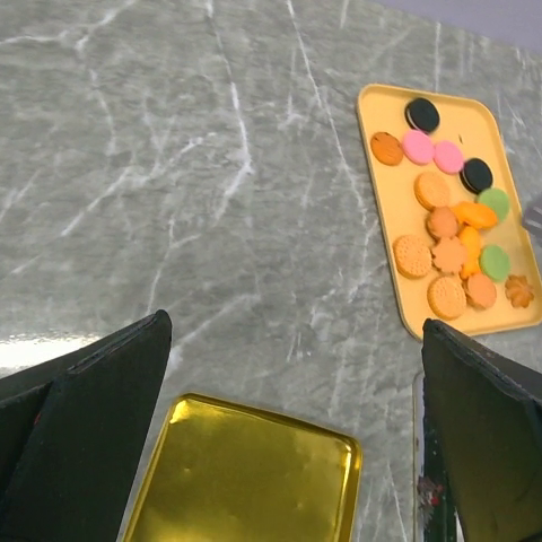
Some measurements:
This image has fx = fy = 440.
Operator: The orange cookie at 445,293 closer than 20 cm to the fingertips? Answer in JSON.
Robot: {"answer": false}
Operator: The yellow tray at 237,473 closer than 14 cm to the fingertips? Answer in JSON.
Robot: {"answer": false}
